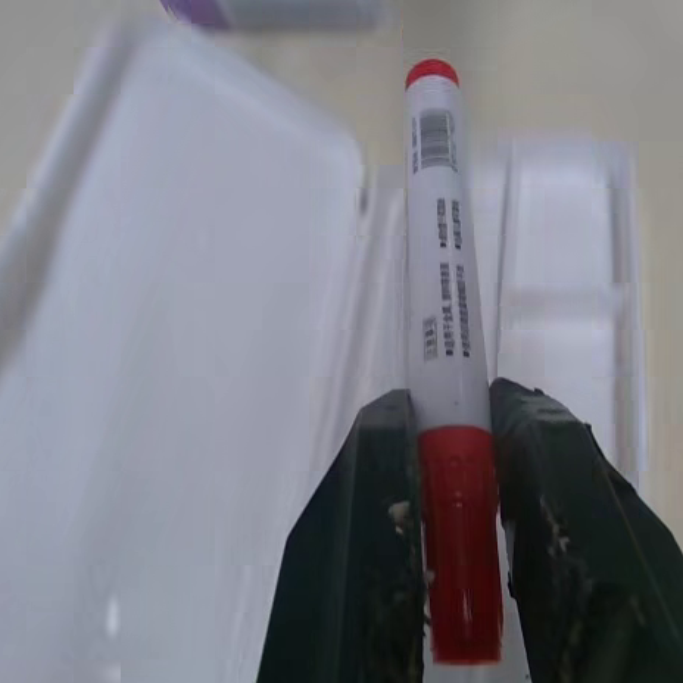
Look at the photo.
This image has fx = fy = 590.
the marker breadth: 0.5 inches
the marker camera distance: 3.7 inches
